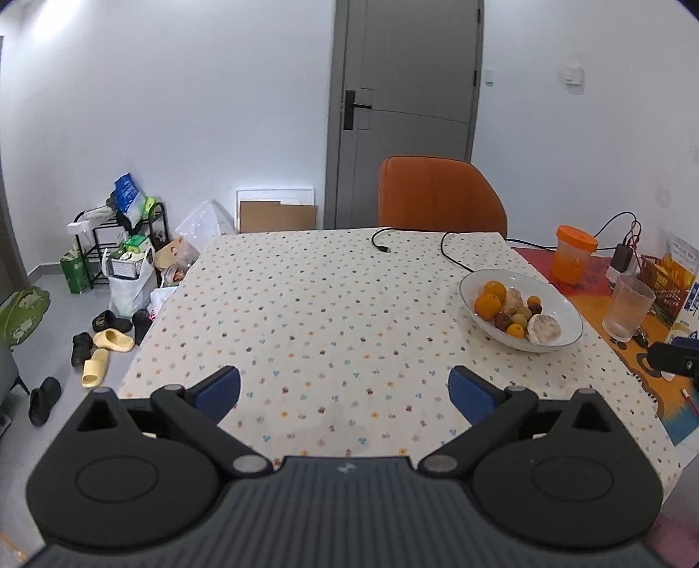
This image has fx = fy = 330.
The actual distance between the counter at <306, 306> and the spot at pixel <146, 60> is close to 1.933 metres.
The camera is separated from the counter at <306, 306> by 0.468 metres.
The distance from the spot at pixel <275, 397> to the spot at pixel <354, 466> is 0.284 metres.
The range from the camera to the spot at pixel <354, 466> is 0.058 metres.
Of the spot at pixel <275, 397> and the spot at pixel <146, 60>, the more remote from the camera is the spot at pixel <146, 60>.
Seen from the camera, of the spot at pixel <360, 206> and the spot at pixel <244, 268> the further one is the spot at pixel <360, 206>.
